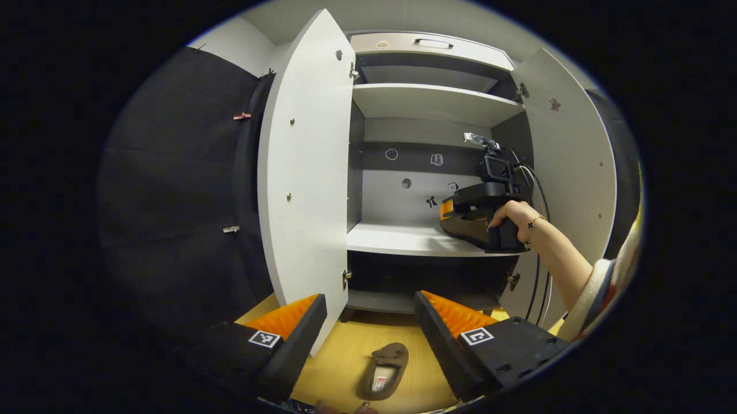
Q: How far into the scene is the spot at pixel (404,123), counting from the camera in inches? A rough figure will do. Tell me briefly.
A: The spot at pixel (404,123) is at a depth of 23 inches.
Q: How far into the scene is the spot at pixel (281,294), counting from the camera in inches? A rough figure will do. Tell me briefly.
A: The spot at pixel (281,294) is at a depth of 7 inches.
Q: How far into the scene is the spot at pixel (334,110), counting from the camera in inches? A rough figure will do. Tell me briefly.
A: The spot at pixel (334,110) is at a depth of 11 inches.
